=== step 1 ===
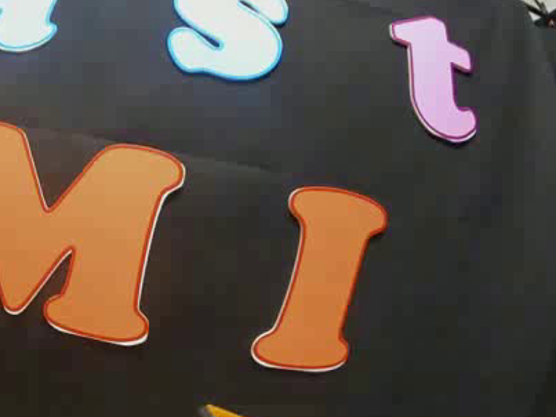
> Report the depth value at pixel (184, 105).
Maybe 62.2 cm.
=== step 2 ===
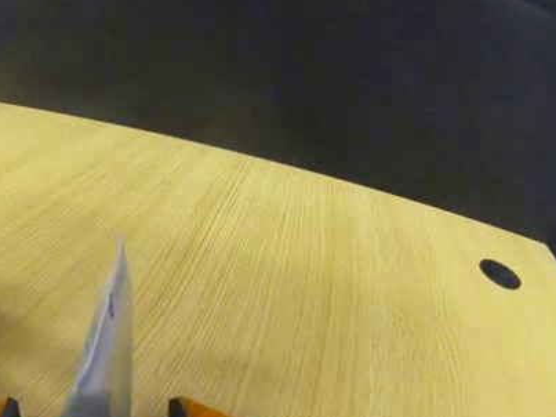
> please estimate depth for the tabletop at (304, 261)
37.3 cm or so.
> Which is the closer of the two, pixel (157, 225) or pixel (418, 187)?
The nearer one is pixel (157, 225).
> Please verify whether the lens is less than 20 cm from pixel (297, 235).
No
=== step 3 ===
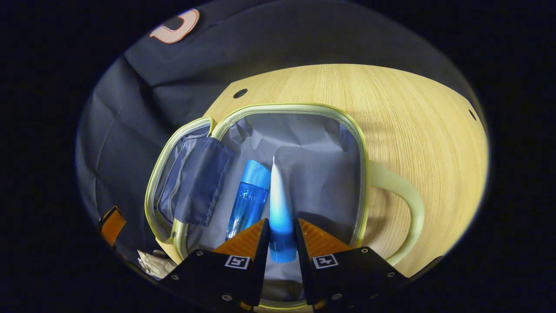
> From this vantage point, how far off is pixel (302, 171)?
The camera is 20.7 cm from pixel (302, 171).
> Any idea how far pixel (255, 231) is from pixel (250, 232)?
Straight line: 0.5 cm.
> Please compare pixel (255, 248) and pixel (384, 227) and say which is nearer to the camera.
Pixel (255, 248), by the look of it.
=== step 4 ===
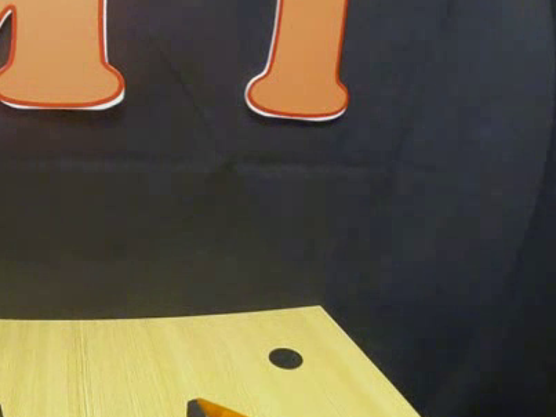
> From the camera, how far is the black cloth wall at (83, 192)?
51.4 cm.
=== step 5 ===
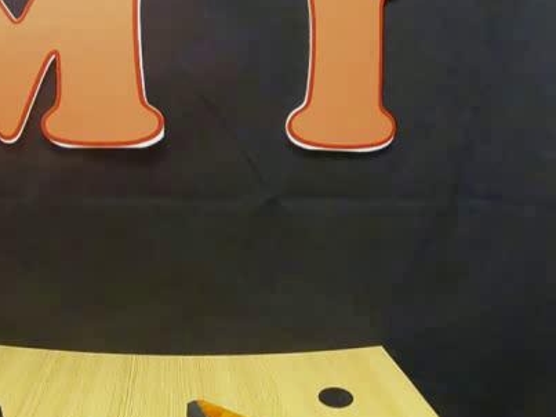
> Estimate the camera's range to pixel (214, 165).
56.4 cm or so.
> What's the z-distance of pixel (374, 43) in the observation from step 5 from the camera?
The depth is 55.9 cm.
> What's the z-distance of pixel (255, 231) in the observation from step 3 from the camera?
Approximately 12.0 cm.
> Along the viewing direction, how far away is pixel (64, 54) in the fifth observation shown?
The camera is 46.3 cm from pixel (64, 54) in the fifth observation shown.
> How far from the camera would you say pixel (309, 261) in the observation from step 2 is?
About 37.6 cm from the camera.
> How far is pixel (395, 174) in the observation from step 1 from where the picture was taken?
Estimated at 69.4 cm.
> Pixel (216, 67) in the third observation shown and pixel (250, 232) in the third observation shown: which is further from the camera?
It's pixel (216, 67) in the third observation shown.
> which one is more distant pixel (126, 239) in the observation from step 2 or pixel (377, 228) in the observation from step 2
Probably pixel (377, 228) in the observation from step 2.
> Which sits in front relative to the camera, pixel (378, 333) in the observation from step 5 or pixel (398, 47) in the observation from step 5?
The nearer one is pixel (398, 47) in the observation from step 5.
